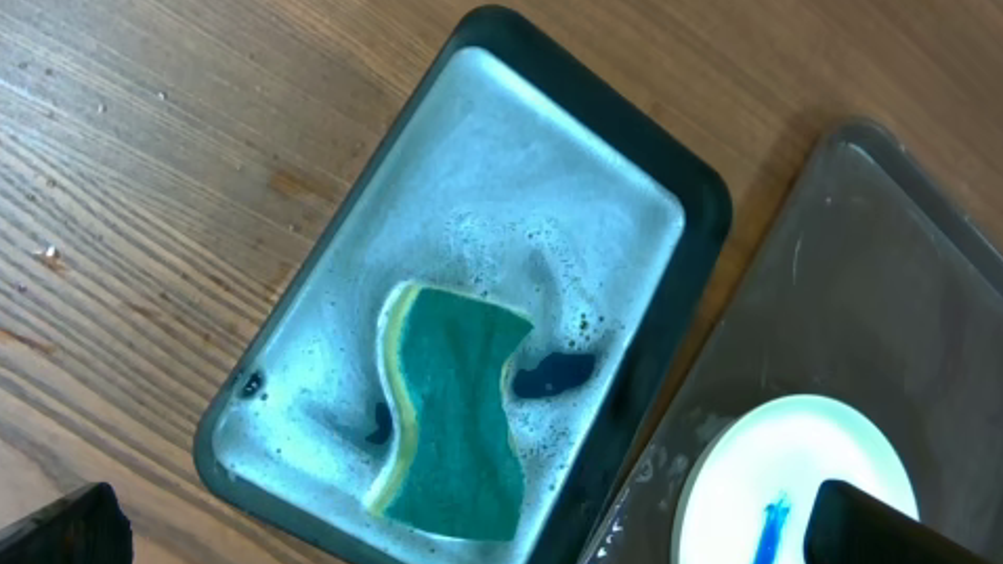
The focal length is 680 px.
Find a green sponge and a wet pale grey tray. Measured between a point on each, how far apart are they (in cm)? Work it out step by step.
Green sponge: pixel (447, 489), depth ~ 33.0 cm
Wet pale grey tray: pixel (531, 202), depth ~ 37.9 cm
Offset across the image ~ 15.2 cm
Depth offset = 37.9 - 33.0 = 4.9 cm
Distance = sqrt(offset across the image**2 + depth offset**2) = sqrt(15.2**2 + 4.9**2) = 16.0 cm
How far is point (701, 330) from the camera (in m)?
0.41
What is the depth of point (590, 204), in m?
0.39
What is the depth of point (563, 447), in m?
0.37
